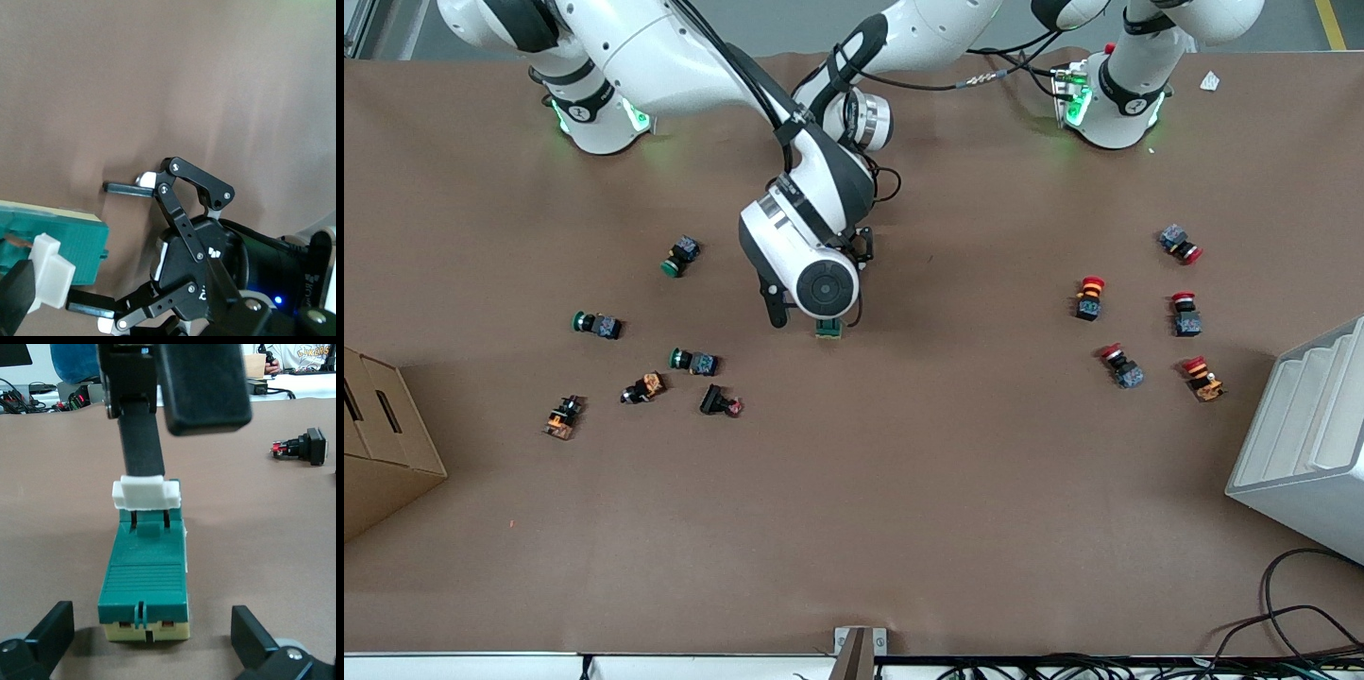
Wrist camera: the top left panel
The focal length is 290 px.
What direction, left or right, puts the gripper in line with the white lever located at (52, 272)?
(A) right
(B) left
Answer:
B
